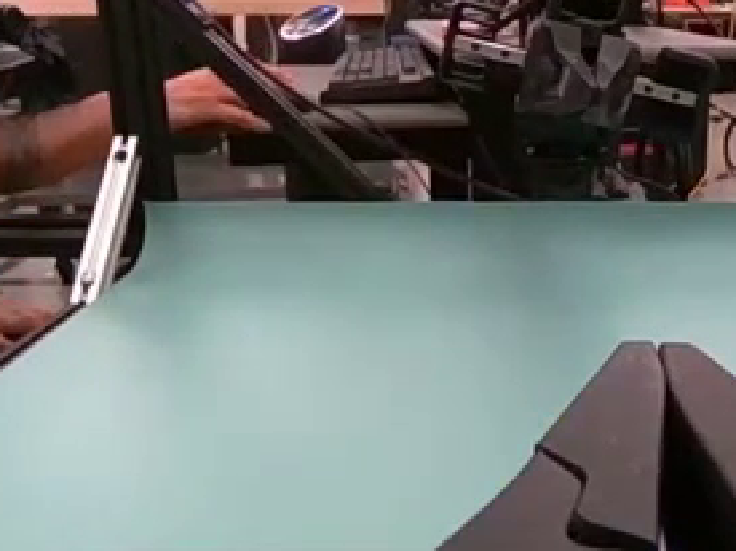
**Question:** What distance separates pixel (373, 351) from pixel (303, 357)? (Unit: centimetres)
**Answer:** 4.0 cm

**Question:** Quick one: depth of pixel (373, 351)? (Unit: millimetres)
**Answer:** 531 mm

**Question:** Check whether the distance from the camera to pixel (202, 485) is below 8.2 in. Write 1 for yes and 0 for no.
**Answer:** 0

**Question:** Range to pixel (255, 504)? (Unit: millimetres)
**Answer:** 404 mm

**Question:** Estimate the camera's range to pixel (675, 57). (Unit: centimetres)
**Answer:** 57.9 cm

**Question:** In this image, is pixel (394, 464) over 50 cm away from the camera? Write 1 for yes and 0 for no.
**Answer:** 0

